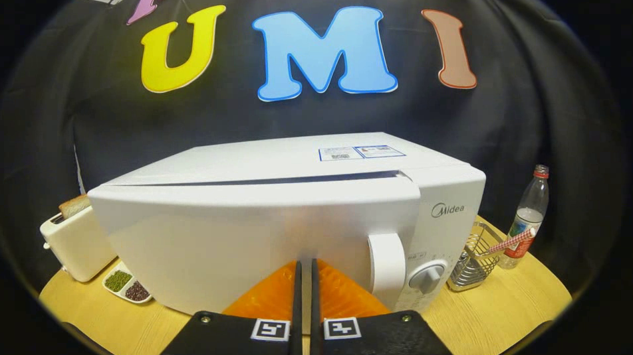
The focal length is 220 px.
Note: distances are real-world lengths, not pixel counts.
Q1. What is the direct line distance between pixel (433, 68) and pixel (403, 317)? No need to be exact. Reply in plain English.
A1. Pixel (433, 68) and pixel (403, 317) are 24 inches apart.

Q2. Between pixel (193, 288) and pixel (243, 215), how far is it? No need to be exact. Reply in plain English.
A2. distance from pixel (243, 215) to pixel (193, 288) is roughly 5 inches

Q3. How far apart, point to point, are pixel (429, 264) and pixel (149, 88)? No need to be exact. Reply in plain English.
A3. From pixel (429, 264) to pixel (149, 88) it is 30 inches.

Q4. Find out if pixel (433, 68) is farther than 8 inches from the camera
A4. yep

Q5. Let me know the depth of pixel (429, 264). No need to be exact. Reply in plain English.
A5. In camera coordinates, pixel (429, 264) has a depth of 6 inches.

